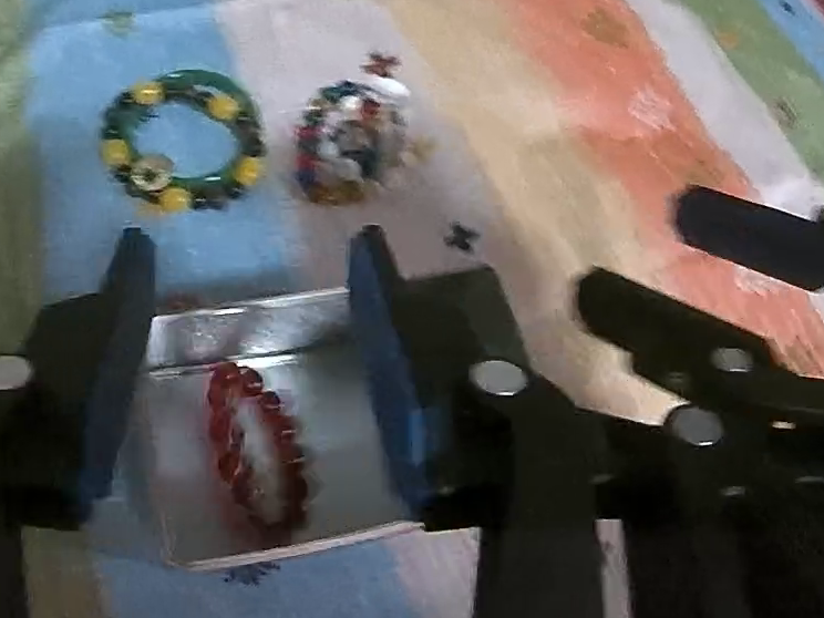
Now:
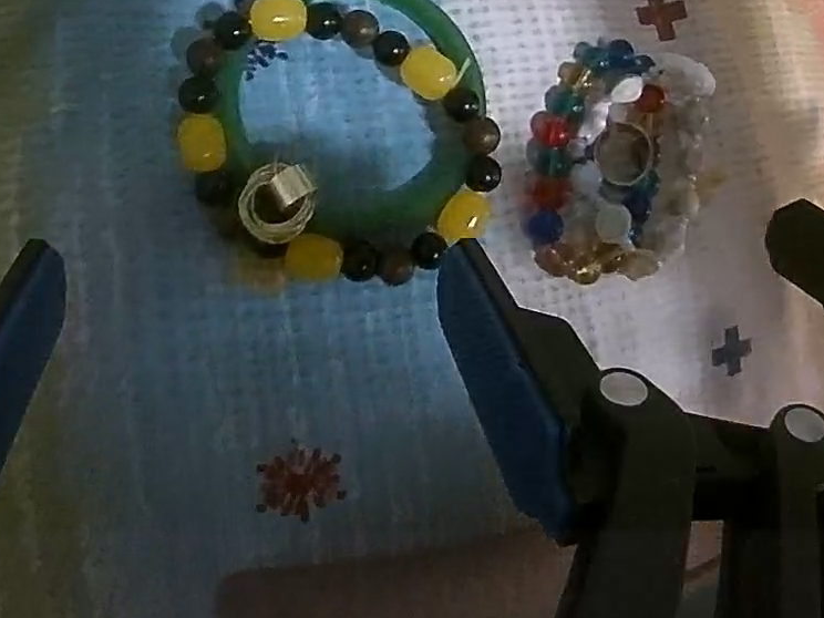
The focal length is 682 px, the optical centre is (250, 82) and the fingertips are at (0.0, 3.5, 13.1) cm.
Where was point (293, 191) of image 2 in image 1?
[162, 169]
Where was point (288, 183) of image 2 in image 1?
[159, 166]
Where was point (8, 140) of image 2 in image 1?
[17, 162]
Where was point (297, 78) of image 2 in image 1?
[160, 121]
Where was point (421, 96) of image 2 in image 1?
[220, 118]
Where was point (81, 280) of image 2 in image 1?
[57, 217]
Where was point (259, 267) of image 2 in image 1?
[147, 206]
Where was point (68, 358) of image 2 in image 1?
[51, 251]
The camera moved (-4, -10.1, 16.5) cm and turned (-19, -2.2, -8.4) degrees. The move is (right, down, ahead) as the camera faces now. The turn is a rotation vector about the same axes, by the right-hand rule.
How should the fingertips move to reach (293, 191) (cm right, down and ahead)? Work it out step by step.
In image 1: (162, 169)
Lens distortion: small
With the camera's turn undone = (162, 169) rotated by (19, 2.2, 8.4) degrees = (192, -71)
Shift in y = -71 - 191 = -262 px
Pixels from centre = -71 - 82 = -153 px
Depth = (focal length * move down - pixels from centre * move ahead) / shift = (682 * (-10.1) - (-153) * 16.5) / (-262) = (-6888.2 - (-2524.5)) / (-262) = -4363.7 / (-262) = 16.7 cm
Right of the camera = (x - centre x) * depth / focal length = (293 - 250) * 16.7 / 682 = 1.1 cm
Down from the camera = (y - centre y) * depth / focal length = (191 - 82) * 16.7 / 682 = 2.7 cm
From the fingertips = (right, down, depth) - fingertips = (1.1, 2.7, 16.7) - (0.0, 3.5, 13.1) = (1.1, -0.8, 3.6) cm
Between the fingers? no
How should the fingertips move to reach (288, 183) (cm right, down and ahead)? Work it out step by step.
In image 1: (159, 166)
Lens distortion: small
With the camera's turn undone = (159, 166) rotated by (19, 2.2, 8.4) degrees = (190, -74)
Shift in y = -74 - 183 = -257 px
Pixels from centre = -74 - 82 = -156 px
Depth = (focal length * move down - pixels from centre * move ahead) / shift = (682 * (-10.1) - (-156) * 16.5) / (-257) = (-6888.2 - (-2574)) / (-257) = -4314.2 / (-257) = 16.8 cm
Right of the camera = (x - centre x) * depth / focal length = (288 - 250) * 16.8 / 682 = 0.9 cm
Down from the camera = (y - centre y) * depth / focal length = (183 - 82) * 16.8 / 682 = 2.5 cm
From the fingertips = (right, down, depth) - fingertips = (0.9, 2.5, 16.8) - (0.0, 3.5, 13.1) = (0.9, -1.0, 3.7) cm
Between the fingers? no
